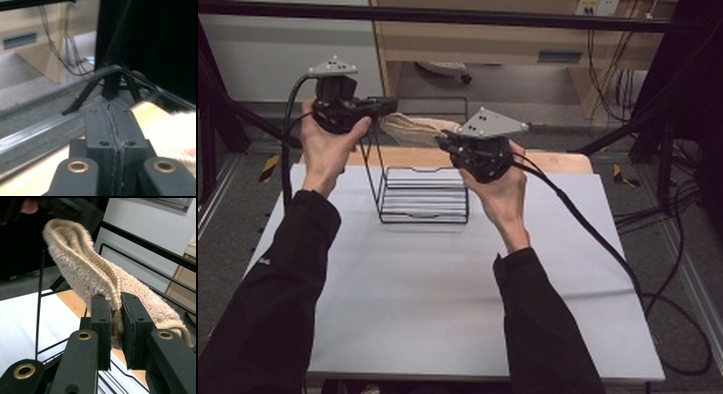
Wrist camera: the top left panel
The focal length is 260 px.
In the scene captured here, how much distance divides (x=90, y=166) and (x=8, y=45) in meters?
1.468

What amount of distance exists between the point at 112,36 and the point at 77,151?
1457 millimetres

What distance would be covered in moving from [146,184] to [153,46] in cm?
158.2

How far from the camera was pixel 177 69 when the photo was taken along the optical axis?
149.4 cm

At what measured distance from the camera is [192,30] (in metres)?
1.367

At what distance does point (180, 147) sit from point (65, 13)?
4.972 feet

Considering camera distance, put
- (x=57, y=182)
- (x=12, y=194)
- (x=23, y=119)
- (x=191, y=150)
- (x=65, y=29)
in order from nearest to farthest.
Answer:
(x=57, y=182)
(x=191, y=150)
(x=12, y=194)
(x=23, y=119)
(x=65, y=29)

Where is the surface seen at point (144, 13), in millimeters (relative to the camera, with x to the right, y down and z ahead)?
(249, -459, 1451)

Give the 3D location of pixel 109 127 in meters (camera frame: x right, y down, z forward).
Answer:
(0.004, 0.011, 0.092)

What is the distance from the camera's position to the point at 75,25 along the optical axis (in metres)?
1.665

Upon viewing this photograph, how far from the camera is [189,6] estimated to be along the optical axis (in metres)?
1.349

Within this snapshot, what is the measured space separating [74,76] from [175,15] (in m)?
0.813

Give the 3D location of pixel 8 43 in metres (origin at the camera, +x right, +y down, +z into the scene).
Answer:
(-0.496, -0.302, 1.411)

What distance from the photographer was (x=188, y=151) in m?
0.150

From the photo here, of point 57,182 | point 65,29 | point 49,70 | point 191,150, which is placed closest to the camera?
point 57,182

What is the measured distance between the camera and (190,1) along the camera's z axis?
133.5 cm

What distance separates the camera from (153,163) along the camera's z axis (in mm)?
73

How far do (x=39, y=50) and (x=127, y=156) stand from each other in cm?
181.9

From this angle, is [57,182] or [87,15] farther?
[87,15]

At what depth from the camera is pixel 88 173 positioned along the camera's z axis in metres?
0.066

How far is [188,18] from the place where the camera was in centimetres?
136.9

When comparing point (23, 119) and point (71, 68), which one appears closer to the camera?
point (23, 119)

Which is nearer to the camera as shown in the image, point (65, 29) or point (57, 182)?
point (57, 182)
